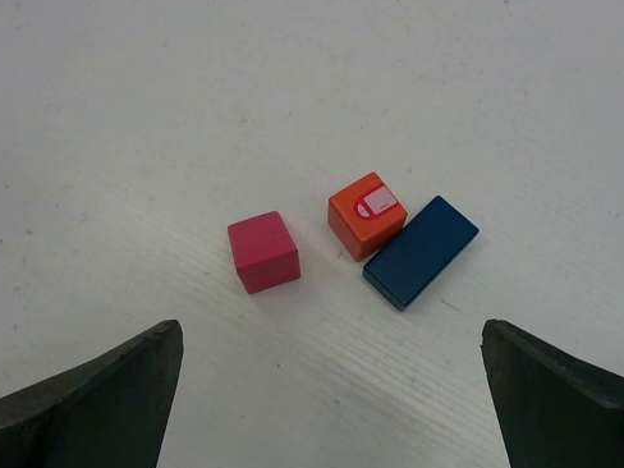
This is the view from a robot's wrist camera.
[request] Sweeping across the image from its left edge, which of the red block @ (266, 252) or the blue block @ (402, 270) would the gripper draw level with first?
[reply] the red block
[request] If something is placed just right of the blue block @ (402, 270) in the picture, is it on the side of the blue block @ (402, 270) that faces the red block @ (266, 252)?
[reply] no
